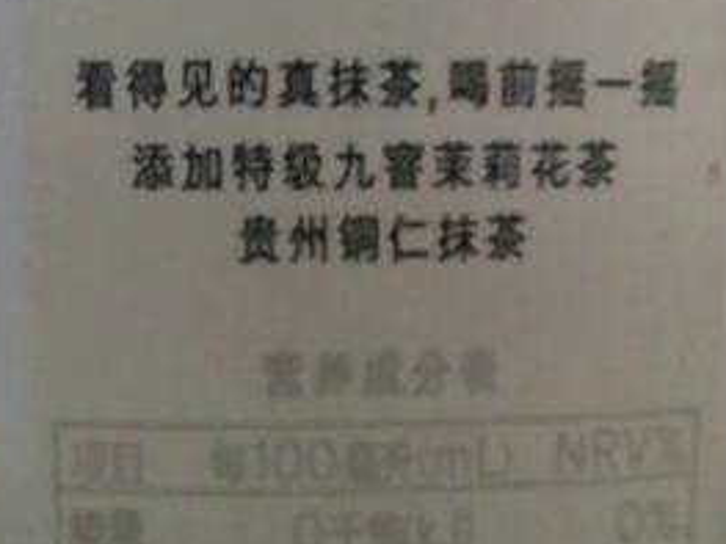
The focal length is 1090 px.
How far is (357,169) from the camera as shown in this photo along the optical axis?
57mm

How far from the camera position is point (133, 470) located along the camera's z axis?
0.191 feet

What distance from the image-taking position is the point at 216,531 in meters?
0.06

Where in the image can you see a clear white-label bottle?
[371,92]

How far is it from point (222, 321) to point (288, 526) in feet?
0.04

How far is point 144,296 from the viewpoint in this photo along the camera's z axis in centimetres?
5.7

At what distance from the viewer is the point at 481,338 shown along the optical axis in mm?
58

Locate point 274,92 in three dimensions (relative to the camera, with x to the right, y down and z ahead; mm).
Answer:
(-5, -9, 56)

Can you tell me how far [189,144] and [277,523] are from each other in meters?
0.02

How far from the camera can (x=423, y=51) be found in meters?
0.06

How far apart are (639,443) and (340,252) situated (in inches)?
0.76

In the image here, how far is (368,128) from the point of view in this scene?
5.6 centimetres

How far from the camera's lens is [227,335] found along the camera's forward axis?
0.06m

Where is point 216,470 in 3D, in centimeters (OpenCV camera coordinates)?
(-0.8, 1.0, 5.8)
